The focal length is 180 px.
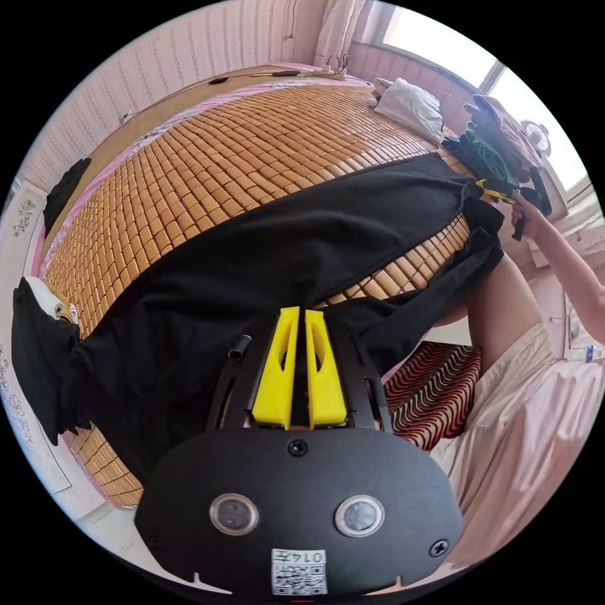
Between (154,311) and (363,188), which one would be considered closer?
(154,311)

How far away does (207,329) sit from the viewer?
0.658 feet

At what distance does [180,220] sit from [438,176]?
559 millimetres

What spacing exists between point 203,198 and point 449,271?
427 mm

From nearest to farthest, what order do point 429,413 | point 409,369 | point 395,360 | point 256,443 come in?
point 256,443 < point 395,360 < point 429,413 < point 409,369

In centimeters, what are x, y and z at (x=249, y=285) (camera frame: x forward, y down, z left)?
(21.5, -2.9, 6.9)

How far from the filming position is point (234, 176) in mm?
249

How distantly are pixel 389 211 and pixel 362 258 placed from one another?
110 millimetres

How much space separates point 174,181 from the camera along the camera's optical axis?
240mm

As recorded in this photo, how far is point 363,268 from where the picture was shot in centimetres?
22.5

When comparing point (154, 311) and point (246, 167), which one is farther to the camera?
point (246, 167)

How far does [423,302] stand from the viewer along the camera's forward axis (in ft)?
0.671

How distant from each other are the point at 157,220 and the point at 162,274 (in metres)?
0.119

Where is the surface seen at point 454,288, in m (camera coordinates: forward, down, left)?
(0.225, -0.033, -0.242)

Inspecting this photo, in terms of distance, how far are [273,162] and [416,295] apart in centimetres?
33.5

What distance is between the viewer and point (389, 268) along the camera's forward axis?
23.2cm

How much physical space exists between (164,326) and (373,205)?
0.358 meters

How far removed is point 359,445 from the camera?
0.149 ft

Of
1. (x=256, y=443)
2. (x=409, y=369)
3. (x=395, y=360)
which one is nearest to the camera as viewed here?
(x=256, y=443)

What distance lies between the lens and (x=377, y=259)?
0.230m

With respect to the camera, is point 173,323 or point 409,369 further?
point 409,369

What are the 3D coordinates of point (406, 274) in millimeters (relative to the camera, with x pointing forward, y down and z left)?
(232, -50, -148)

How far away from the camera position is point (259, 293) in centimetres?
21.4
